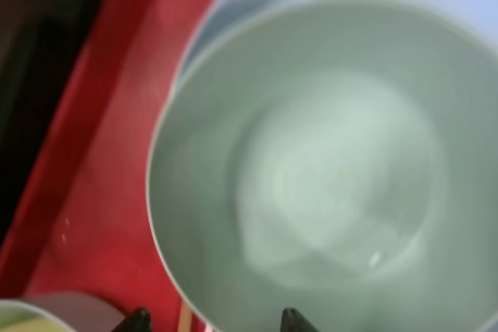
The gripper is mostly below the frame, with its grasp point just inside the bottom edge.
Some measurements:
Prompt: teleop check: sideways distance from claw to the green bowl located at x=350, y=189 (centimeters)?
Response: It comes to 5.7 centimeters to the right.

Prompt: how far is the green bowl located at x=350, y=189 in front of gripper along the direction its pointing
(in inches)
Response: Something like 2.5 inches.

